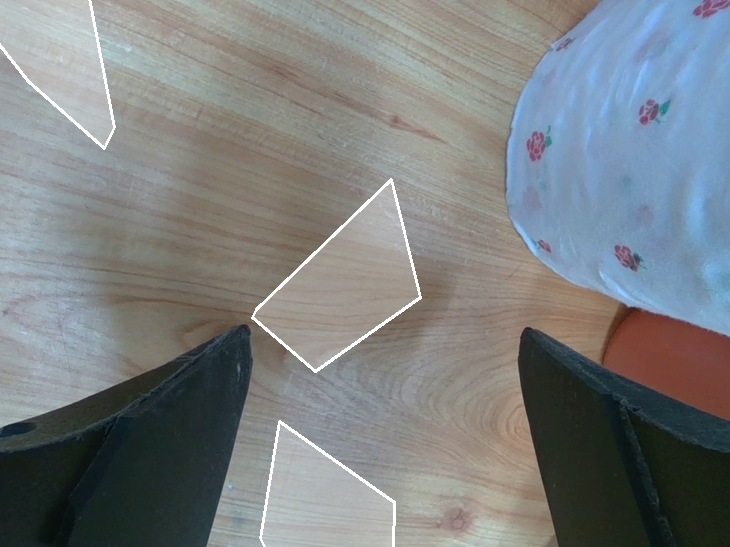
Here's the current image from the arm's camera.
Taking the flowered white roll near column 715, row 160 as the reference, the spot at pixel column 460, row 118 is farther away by six centimetres.
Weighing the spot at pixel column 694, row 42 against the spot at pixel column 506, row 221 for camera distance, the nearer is the spot at pixel column 694, row 42.
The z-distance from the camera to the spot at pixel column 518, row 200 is seventeen centimetres.
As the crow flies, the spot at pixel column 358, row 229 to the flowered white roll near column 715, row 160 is ten centimetres.
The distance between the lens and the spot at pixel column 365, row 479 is eighteen centimetres.
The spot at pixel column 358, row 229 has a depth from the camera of sixteen centimetres.
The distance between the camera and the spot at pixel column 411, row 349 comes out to seventeen centimetres.
